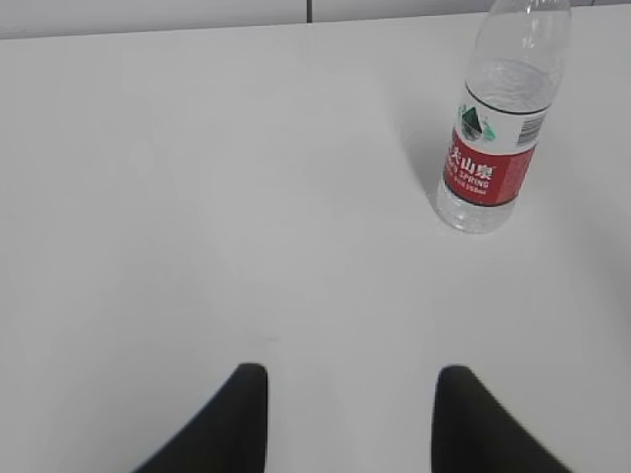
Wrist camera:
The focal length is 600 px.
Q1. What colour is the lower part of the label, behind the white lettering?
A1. Red

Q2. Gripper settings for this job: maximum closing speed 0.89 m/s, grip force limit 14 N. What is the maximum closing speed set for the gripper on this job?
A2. The maximum closing speed is 0.89 m/s.

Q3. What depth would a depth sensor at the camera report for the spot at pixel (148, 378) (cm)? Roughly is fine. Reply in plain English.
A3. The depth is 39 cm.

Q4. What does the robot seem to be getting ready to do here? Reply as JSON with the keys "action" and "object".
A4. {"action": "pick up", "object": "bottle"}

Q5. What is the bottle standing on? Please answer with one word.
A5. Table

